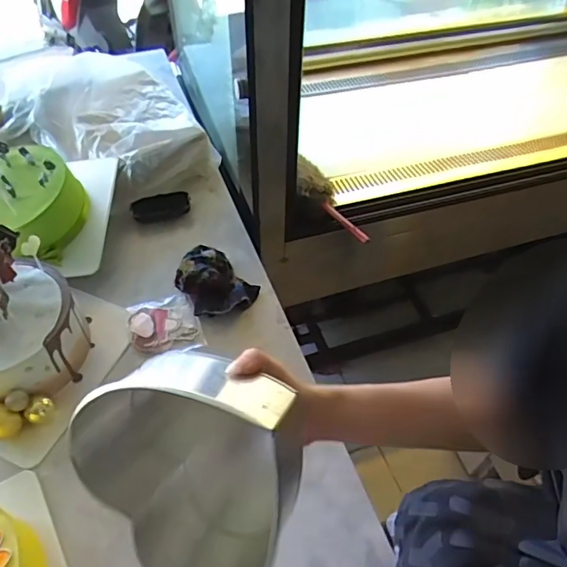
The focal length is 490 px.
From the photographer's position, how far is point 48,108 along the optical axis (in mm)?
996

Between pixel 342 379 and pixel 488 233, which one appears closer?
pixel 488 233

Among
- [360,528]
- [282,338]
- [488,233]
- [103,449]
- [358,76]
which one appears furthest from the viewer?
[358,76]

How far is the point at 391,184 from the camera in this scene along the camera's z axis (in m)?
1.092

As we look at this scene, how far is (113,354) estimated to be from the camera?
0.757m

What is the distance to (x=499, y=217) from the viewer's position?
1.138 metres

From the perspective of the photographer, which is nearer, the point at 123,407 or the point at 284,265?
the point at 123,407

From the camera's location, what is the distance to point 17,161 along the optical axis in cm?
83.0

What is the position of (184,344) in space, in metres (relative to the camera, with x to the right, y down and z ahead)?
(-0.151, 0.093, 0.750)

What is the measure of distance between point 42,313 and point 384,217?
2.133 feet

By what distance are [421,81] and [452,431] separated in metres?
1.390

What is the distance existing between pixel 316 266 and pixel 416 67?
34.36 inches

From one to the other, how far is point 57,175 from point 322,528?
0.659 metres

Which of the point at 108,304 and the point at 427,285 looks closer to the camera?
the point at 108,304

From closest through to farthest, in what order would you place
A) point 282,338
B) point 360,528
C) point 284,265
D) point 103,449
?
point 103,449
point 360,528
point 282,338
point 284,265

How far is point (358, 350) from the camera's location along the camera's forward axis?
142.5 cm

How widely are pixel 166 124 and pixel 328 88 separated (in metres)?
0.630

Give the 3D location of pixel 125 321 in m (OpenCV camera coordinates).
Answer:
(-0.250, 0.060, 0.782)

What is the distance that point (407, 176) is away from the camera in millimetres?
1113

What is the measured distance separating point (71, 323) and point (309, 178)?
504 millimetres

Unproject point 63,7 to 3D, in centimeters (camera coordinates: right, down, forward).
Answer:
(-106.9, -134.1, 239.0)

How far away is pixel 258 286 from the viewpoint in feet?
2.718

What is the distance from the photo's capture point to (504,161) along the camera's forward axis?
1.164m
